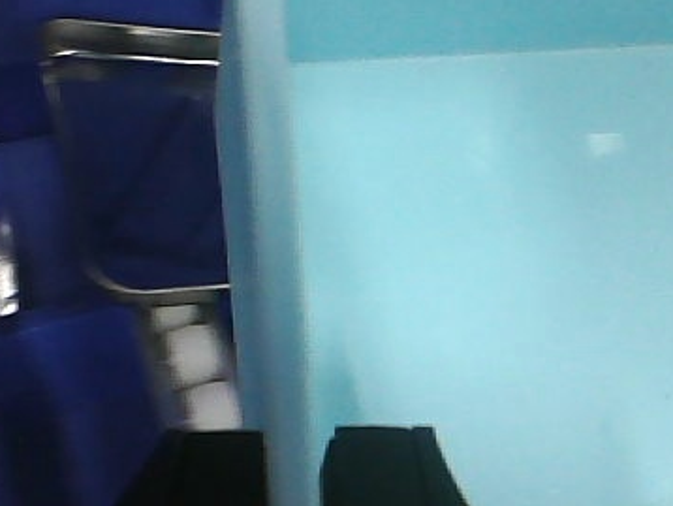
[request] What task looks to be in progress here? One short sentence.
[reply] The gripper seems to be positioned over or near the wall of a bin, possibly for picking or placing items.
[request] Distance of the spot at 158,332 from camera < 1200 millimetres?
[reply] yes
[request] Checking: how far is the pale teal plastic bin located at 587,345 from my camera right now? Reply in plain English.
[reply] The estimated depth of the pale teal plastic bin located at 587,345 from the camera is 209 millimetres.
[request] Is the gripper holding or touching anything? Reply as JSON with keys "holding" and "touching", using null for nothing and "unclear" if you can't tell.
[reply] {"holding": null, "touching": "unclear"}
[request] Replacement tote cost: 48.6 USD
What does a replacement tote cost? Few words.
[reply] 48.6 USD
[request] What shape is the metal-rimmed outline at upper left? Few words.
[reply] Roughly rectangular, rounded corner
